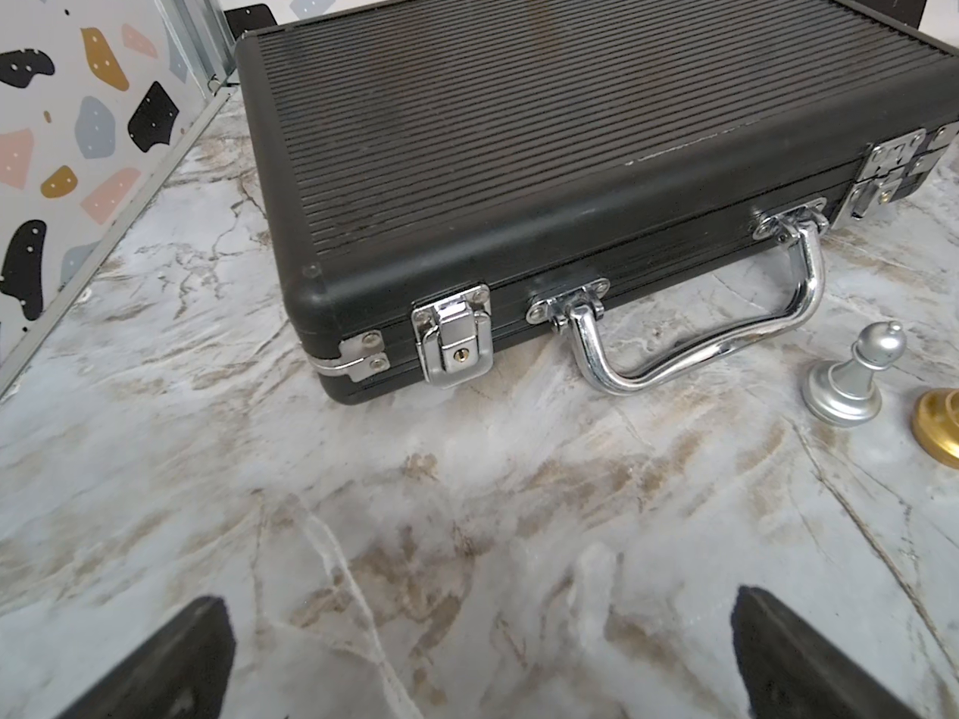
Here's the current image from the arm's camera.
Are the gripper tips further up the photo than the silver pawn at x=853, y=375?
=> No.
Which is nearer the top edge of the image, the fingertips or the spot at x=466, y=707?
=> The fingertips.
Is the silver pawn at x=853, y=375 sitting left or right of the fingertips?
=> Right.
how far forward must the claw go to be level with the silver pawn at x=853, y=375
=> ~3.6 inches.
